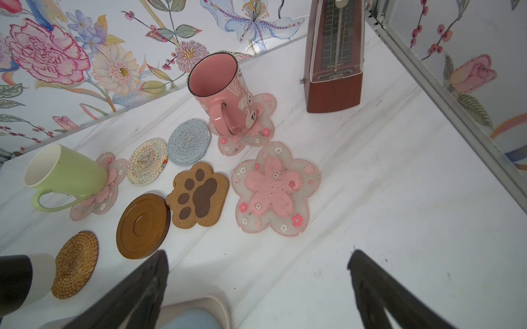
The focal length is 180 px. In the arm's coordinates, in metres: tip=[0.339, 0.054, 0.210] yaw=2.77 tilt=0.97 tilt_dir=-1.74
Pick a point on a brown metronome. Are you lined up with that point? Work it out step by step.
Brown metronome: pixel (332, 79)
Where the gripper would land if lowered straight down: (292, 258)
Offset right in the picture ≈ 0.090 m
Offset up in the picture ≈ 0.235 m
Picture right, in the arm's axes = (cos(yaw), sin(yaw)) = (cos(2.77), sin(2.77)) = (-0.932, 0.363)
Picture up, in the arm's axes = (-sin(yaw), cos(yaw)) = (-0.363, -0.932)
Move = offset right × picture right + offset up × picture up = 0.090 × (-0.932, 0.363) + 0.235 × (-0.363, -0.932) = (-0.169, -0.186) m
New position = tip + move = (0.339, 0.054) + (-0.169, -0.186) = (0.170, -0.132) m
Distance to move = √((-0.169)² + (-0.186)²) = 0.251 m
Lined up (within 0.02 m)? 0.251 ≥ 0.02, so no
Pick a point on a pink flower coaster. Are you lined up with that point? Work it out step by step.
Pink flower coaster: pixel (273, 182)
Where the gripper would land if lowered straight down: (292, 258)
Offset right in the picture ≈ -0.022 m
Offset up in the picture ≈ 0.109 m
Picture right, in the arm's axes = (cos(yaw), sin(yaw)) = (cos(2.77), sin(2.77)) = (-0.932, 0.363)
Picture up, in the arm's axes = (-sin(yaw), cos(yaw)) = (-0.363, -0.932)
Move = offset right × picture right + offset up × picture up = -0.022 × (-0.932, 0.363) + 0.109 × (-0.363, -0.932) = (-0.019, -0.110) m
New position = tip + move = (0.339, 0.054) + (-0.019, -0.110) = (0.320, -0.056) m
Distance to move = √((-0.019)² + (-0.110)²) = 0.112 m
Lined up (within 0.02 m)? 0.112 ≥ 0.02, so no
